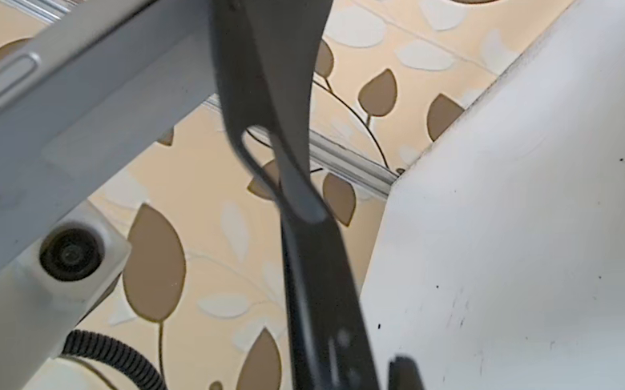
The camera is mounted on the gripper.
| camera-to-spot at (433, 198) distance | 25.7 inches |
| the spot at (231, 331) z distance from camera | 31.7 inches |
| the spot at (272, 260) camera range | 33.6 inches |
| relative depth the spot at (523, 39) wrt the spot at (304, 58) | 17.6 inches |
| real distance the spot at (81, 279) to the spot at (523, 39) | 20.8 inches |
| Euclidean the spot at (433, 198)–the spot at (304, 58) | 21.2 inches |
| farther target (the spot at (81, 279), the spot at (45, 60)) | The spot at (81, 279) |
